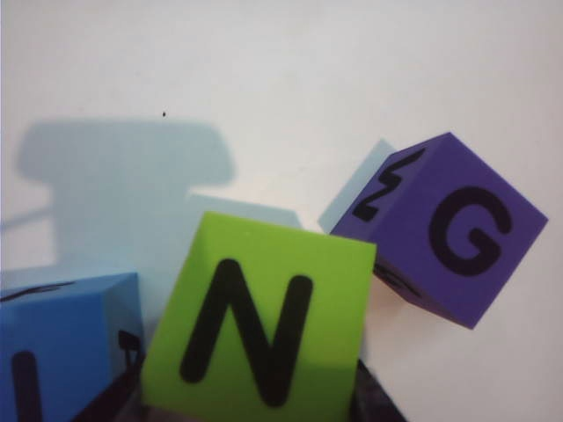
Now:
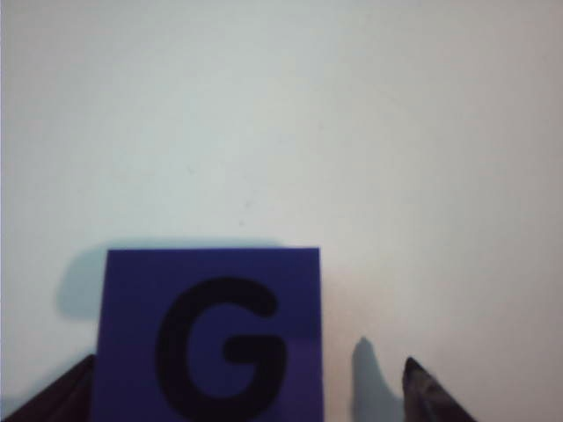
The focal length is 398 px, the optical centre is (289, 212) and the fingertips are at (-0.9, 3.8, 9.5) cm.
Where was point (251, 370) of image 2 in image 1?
[478, 252]
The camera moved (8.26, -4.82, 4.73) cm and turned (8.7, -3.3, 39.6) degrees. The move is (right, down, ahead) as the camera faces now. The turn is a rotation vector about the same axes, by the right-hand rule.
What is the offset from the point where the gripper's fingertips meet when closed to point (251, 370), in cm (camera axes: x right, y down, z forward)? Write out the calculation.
Match in image 1: (478, 252)
Lens distortion: small
Corrected for the turn = (478, 252) rotated by (-8.7, 3.3, -39.6) degrees = (507, 168)
Disparity in x = 507 - 251 = 256 px
Pixels from centre = 507 - 289 = 218 px
Depth = (focal length * move right - pixels from centre * move ahead) / disparity = (398 * 8.26 - 218 * 4.73) / 256 = (3287.48 - 1031.14) / 256 = 2256.34 / 256 = 8.8 cm
Right of the camera = (x - centre x) * depth / focal length = (251 - 289) * 8.8 / 398 = -0.8 cm
Down from the camera = (y - centre y) * depth / focal length = (370 - 212) * 8.8 / 398 = 3.5 cm
From the fingertips = (right, down, depth) - fingertips = (-0.8, 3.5, 8.8) - (-0.9, 3.8, 9.5) = (0.1, -0.3, -0.7) cm
If I closed now, would that point be between the fingertips? yes
